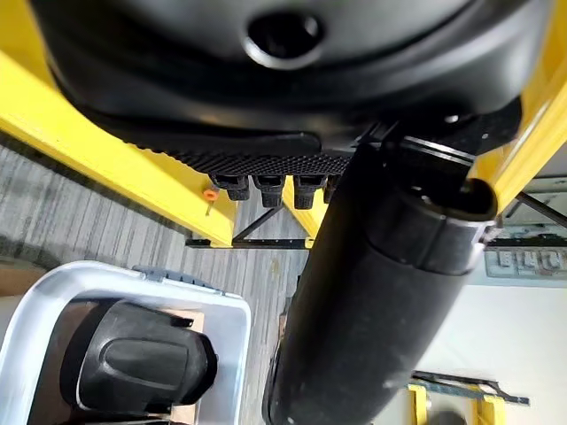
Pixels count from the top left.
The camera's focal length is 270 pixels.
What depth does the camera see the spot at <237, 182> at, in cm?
12.8cm
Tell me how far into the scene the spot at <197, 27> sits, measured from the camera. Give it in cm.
4.0cm
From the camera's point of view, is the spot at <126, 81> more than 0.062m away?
no
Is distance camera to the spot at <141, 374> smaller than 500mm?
yes
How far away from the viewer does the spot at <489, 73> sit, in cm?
4.3cm
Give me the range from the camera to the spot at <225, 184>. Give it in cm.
12.6cm
